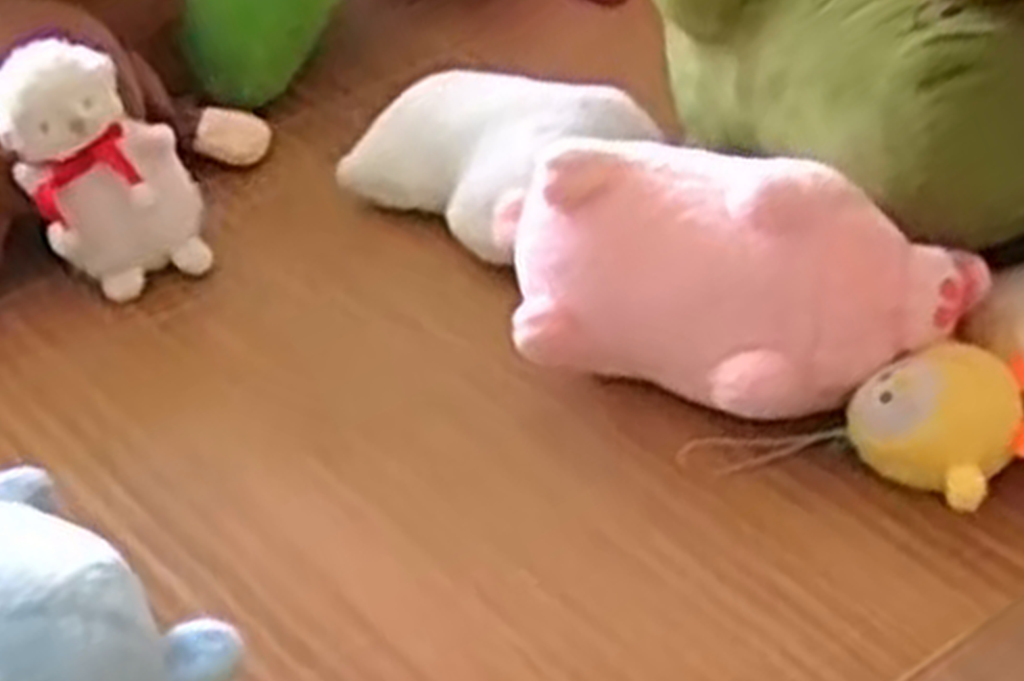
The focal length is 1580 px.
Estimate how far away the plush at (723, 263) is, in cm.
77.9
